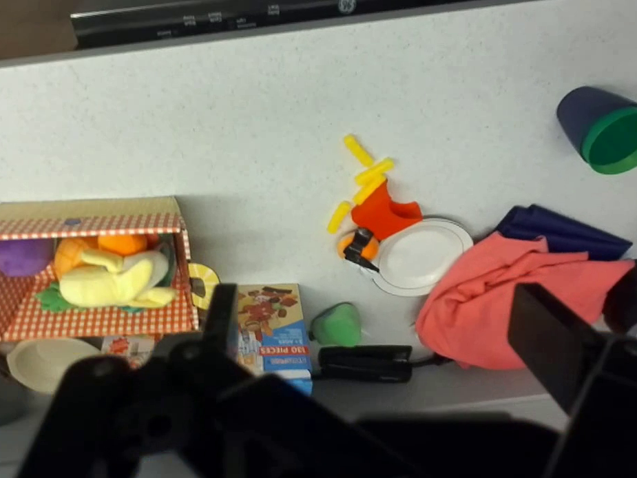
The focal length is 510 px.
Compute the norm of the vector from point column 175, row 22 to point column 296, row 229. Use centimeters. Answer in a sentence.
The distance separating point column 175, row 22 and point column 296, row 229 is roughly 30.6 centimeters.
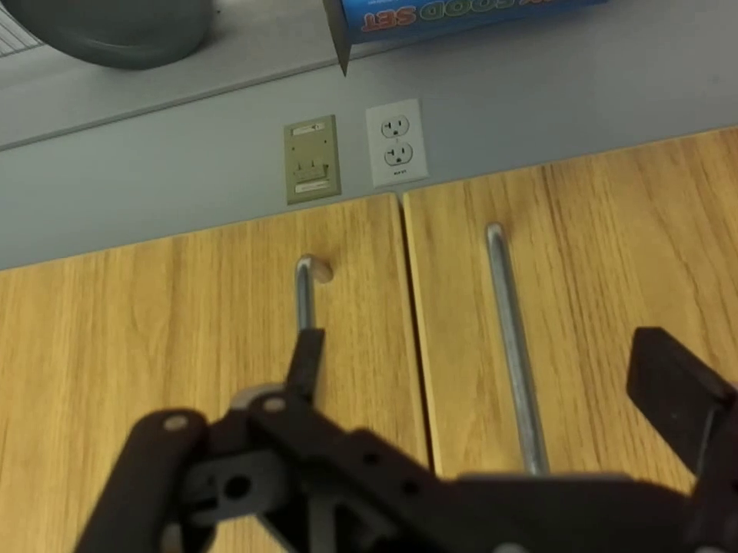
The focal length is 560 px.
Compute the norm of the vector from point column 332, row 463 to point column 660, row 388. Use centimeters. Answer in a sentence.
The distance separating point column 332, row 463 and point column 660, row 388 is roughly 9.5 centimeters.
